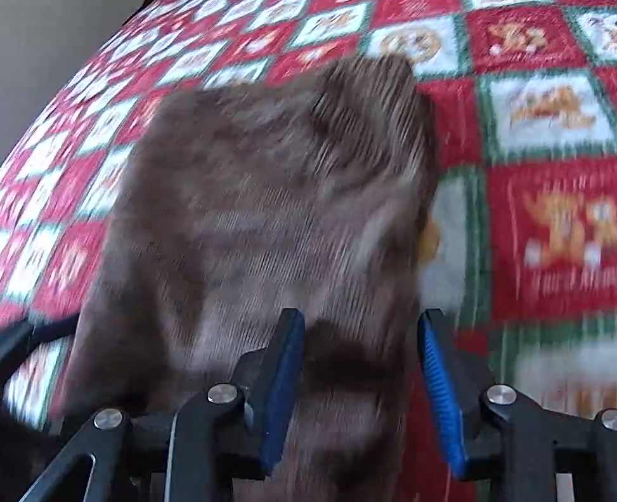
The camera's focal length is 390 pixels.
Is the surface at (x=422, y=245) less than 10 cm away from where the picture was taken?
No

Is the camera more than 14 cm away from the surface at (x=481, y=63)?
Yes

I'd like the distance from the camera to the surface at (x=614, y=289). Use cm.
12.3 cm

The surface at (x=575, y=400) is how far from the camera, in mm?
107 mm

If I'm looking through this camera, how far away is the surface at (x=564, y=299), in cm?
13.2 cm

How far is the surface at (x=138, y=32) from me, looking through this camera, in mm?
770 mm

